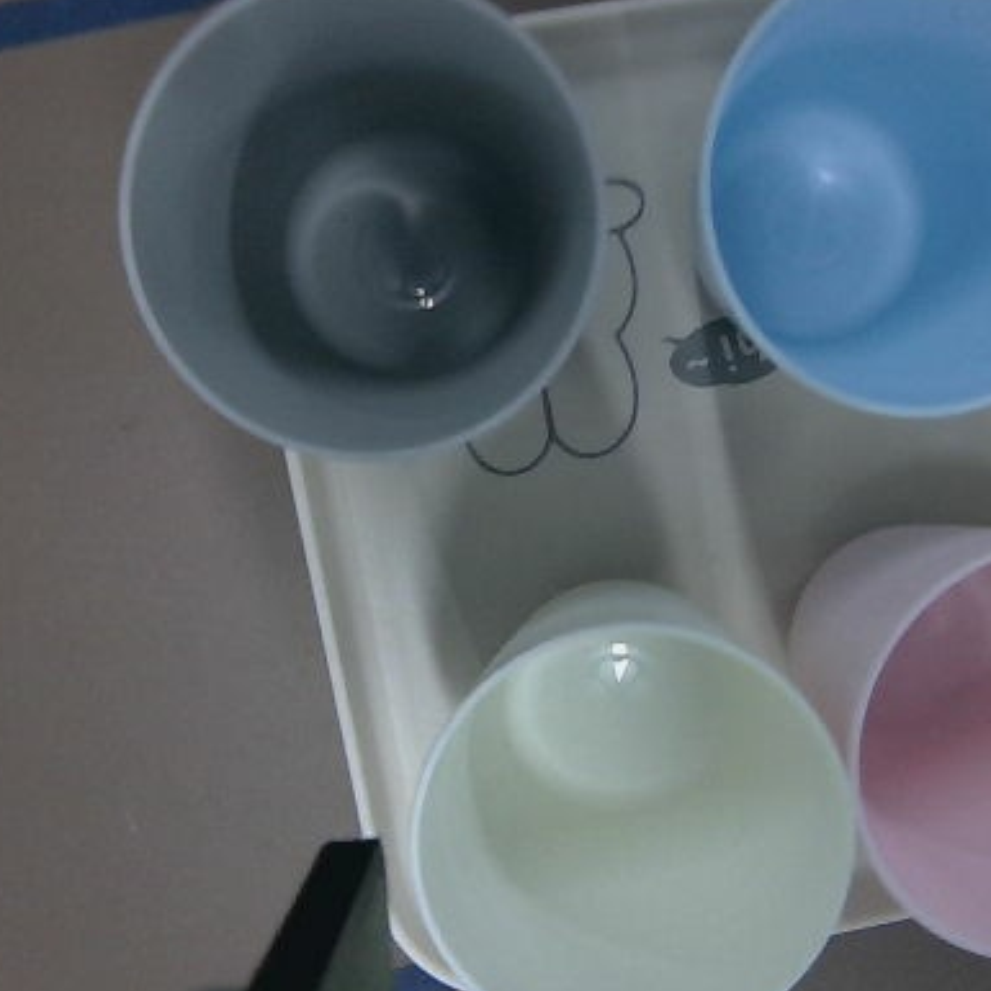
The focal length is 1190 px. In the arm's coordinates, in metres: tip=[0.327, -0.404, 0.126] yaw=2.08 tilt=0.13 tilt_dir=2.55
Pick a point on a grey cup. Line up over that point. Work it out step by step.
Grey cup: at (359, 184)
Where the gripper would land: (626, 653)
Gap right in the image: about -0.057 m
Gap up in the image: about 0.109 m
Image right, in the arm's axes = (cos(yaw), sin(yaw)) = (cos(2.08), sin(2.08)) = (-0.487, 0.873)
Image up, in the arm's axes = (-sin(yaw), cos(yaw)) = (-0.873, -0.487)
Move = gap right * image right + gap up * image up = -0.057 * (-0.487, 0.873) + 0.109 * (-0.873, -0.487) = (-0.067, -0.103) m
Target = tip + move = (0.327, -0.404) + (-0.067, -0.103) = (0.260, -0.507) m
Distance to move = sqrt((-0.067)^2 + (-0.103)^2) = 0.123 m
Lined up before the move (within 0.02 m)? 0.123 >= 0.02, so no
